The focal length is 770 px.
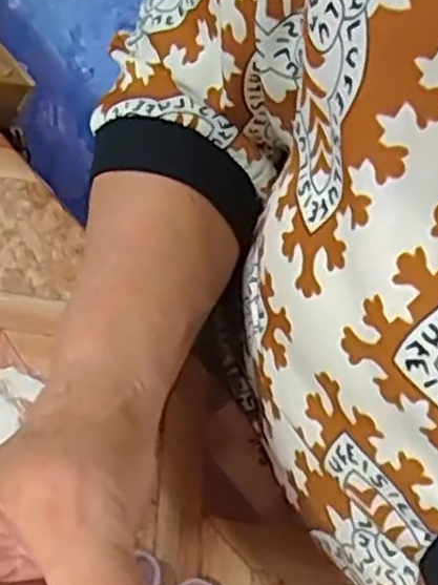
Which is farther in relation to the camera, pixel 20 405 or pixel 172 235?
pixel 20 405

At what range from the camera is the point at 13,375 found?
377 mm

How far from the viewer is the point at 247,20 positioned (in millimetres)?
290

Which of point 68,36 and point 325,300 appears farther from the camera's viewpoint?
point 68,36

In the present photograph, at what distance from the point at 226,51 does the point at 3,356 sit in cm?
18.5

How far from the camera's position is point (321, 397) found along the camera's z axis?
271mm

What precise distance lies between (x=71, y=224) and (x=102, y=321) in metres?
0.129

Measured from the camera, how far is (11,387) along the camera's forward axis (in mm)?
375

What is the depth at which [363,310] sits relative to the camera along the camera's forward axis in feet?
0.776

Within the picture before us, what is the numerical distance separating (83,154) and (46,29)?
167mm

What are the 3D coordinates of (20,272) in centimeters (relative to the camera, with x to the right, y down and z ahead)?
(-10.3, -1.0, 39.7)

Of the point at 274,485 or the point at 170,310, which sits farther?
the point at 274,485

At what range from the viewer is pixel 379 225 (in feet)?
0.740

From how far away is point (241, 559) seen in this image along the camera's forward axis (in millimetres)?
352

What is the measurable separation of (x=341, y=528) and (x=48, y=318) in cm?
17.4

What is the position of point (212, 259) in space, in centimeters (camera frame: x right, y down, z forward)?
(-0.3, -1.5, 35.1)

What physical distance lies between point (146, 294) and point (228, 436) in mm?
99

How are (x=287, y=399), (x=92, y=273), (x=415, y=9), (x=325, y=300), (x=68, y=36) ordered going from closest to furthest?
(x=415, y=9) → (x=325, y=300) → (x=287, y=399) → (x=92, y=273) → (x=68, y=36)

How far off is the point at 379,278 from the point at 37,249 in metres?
0.226

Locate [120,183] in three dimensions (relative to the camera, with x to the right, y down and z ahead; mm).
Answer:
(-45, -50, 347)

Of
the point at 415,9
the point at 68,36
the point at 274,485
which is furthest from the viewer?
the point at 68,36

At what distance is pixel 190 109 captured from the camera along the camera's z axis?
1.145ft

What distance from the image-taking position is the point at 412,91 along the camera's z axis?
0.217 metres
